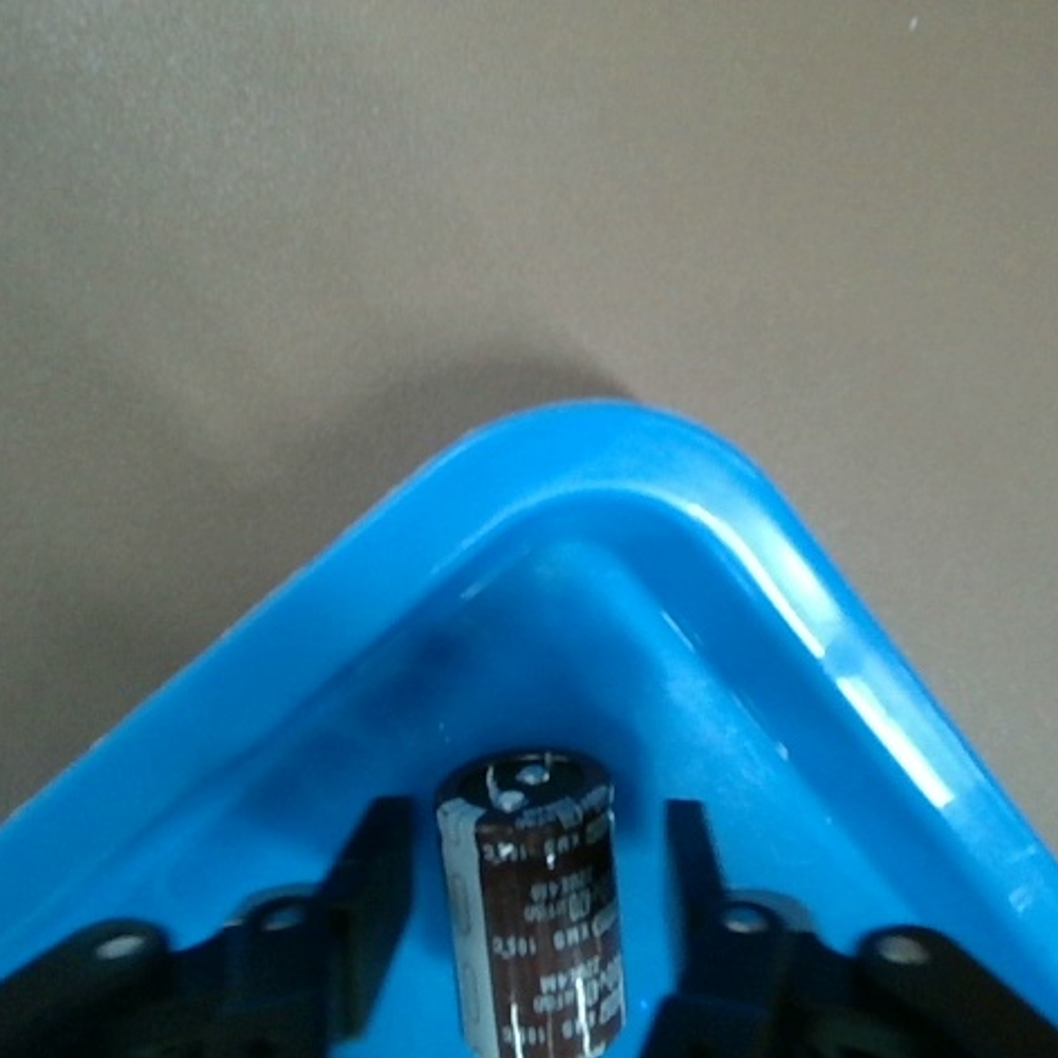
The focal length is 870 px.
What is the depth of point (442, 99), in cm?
14.0
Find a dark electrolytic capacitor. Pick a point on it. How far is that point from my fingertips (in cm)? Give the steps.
Where the fingertips would meet: pixel (535, 876), depth ~ 16.4 cm
Dark electrolytic capacitor: pixel (534, 906), depth ~ 13.4 cm
Ahead = object depth - fingertip depth = 13.4 - 16.4 = -3.0 cm
Right of the fingertips ~ 0.2 cm
Down from the fingertips ~ -0.7 cm
Total distance = sqrt(ahead**2 + right**2 + down**2) = sqrt((-3.0)**2 + 0.2**2 + (-0.7)**2) = 3.1 cm
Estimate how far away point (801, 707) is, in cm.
14.8
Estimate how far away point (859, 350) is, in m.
0.158
